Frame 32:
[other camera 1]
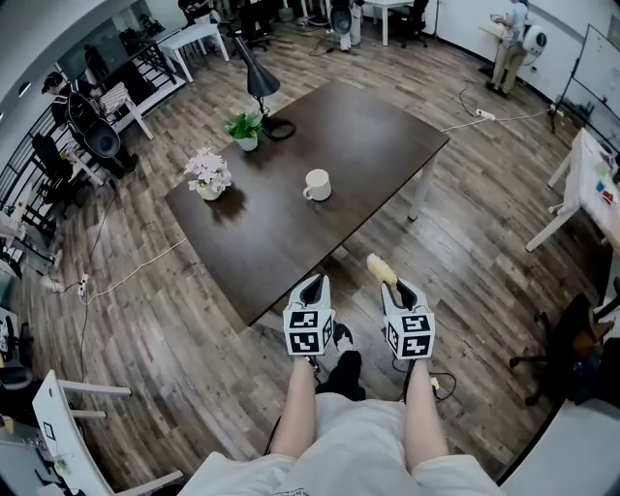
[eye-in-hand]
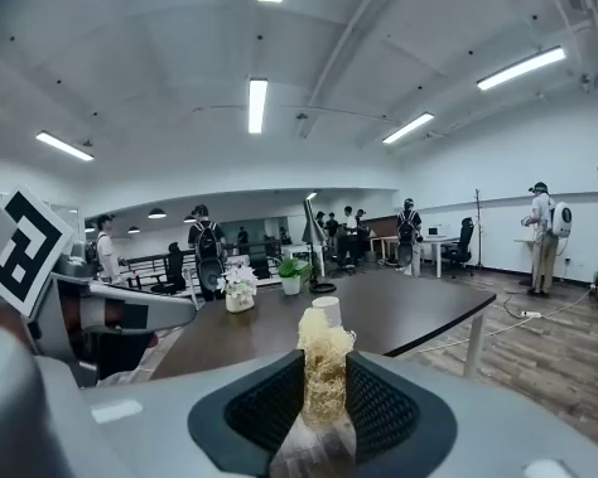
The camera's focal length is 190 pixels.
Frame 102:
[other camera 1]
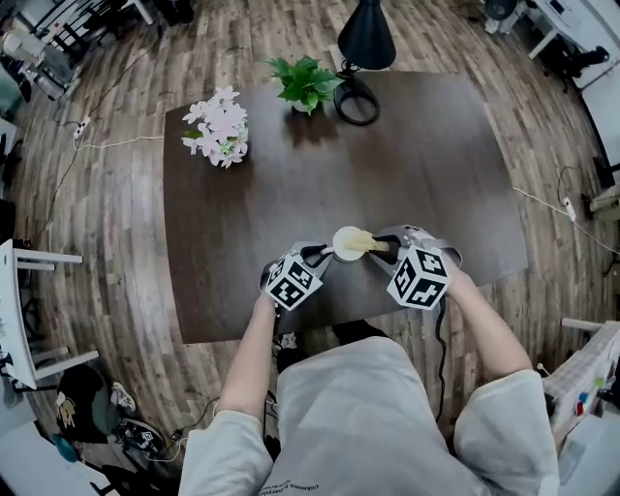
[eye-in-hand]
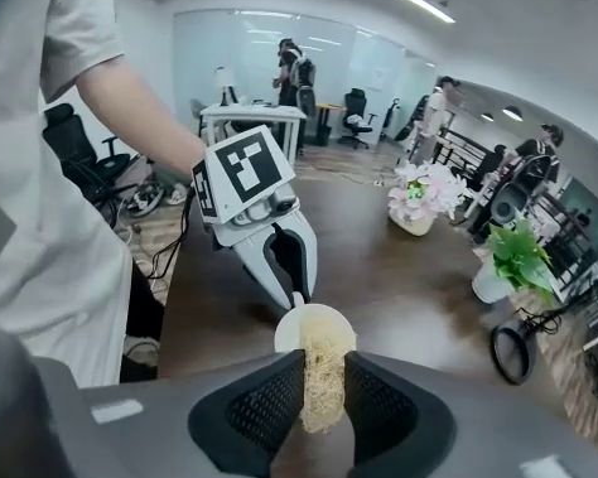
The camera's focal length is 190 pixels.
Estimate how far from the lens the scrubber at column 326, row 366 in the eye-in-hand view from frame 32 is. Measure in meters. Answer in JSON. {"estimate_m": 0.09}
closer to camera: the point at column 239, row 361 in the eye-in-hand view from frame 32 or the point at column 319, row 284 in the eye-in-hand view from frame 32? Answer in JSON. {"estimate": "point at column 239, row 361 in the eye-in-hand view from frame 32"}
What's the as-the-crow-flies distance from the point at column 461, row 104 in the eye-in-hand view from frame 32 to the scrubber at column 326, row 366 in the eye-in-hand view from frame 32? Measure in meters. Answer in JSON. {"estimate_m": 4.35}
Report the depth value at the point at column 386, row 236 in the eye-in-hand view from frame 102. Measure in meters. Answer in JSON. {"estimate_m": 0.45}
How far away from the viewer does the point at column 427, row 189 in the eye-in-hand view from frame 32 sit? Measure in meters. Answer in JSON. {"estimate_m": 3.85}
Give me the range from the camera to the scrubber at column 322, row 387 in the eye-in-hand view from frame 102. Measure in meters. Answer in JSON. {"estimate_m": 0.09}
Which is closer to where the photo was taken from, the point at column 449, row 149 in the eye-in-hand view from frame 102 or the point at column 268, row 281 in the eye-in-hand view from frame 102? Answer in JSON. {"estimate": "point at column 268, row 281 in the eye-in-hand view from frame 102"}
